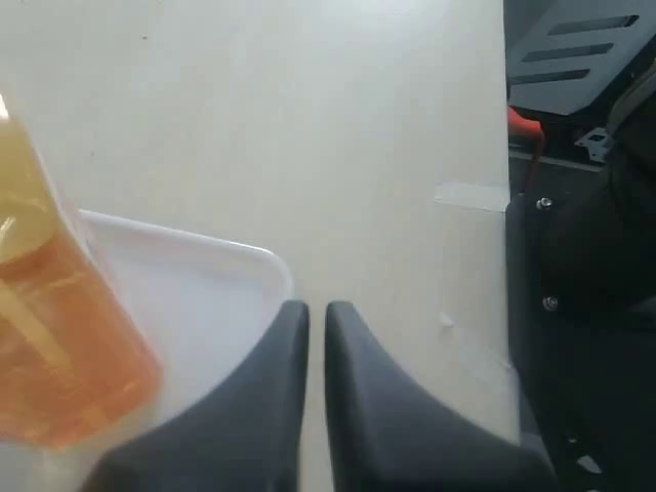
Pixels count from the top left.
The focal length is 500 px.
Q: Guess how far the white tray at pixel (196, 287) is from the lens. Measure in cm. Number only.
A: 32
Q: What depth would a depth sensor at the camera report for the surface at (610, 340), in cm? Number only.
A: 31
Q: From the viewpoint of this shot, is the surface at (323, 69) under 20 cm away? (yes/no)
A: No
